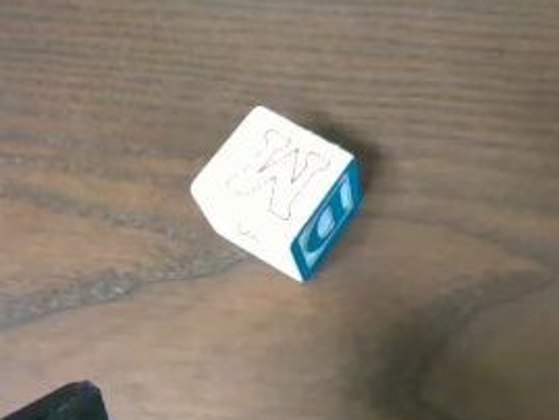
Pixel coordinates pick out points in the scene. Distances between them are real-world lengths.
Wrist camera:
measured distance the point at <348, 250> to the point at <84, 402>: 102 mm
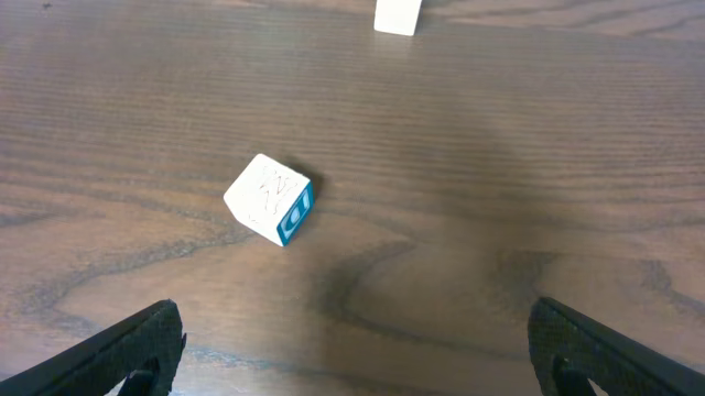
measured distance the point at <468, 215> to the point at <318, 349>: 104 mm
